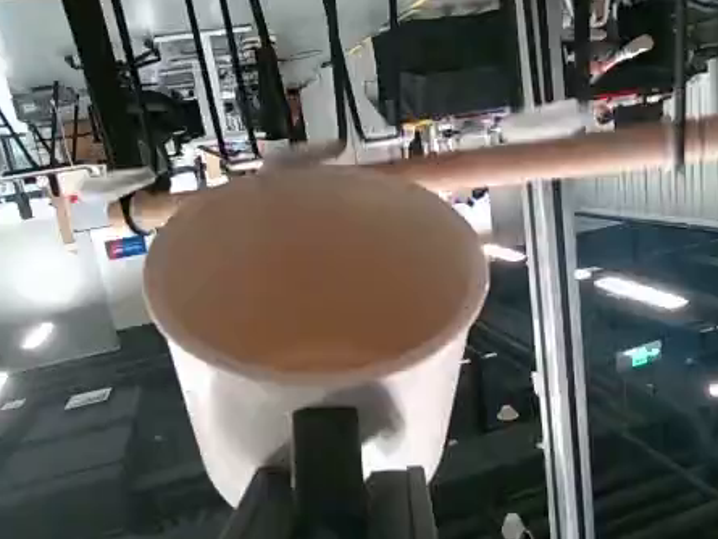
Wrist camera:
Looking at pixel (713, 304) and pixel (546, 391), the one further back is pixel (713, 304).
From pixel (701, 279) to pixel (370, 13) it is 4.5 m.
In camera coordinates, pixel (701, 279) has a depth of 6.5 m.
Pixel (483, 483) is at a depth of 4.2 m.
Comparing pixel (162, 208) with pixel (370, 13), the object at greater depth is pixel (370, 13).
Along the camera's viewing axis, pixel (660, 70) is 4.7 m out.
